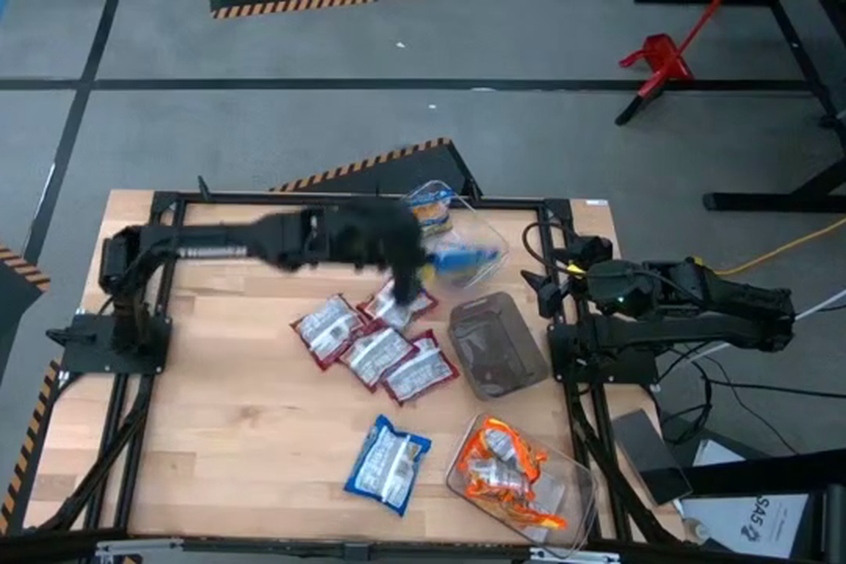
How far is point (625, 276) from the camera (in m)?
0.692
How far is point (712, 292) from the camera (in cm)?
70.5
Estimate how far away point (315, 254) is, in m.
0.672
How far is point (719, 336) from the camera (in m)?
0.847
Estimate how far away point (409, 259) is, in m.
0.756
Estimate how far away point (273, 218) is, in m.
0.685
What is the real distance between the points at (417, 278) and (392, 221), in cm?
9.0
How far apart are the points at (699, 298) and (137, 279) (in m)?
0.777
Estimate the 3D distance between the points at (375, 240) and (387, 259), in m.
0.036
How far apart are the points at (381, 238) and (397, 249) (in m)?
0.028
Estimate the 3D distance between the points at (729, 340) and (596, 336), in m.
0.212
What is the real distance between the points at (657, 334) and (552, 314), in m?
0.231
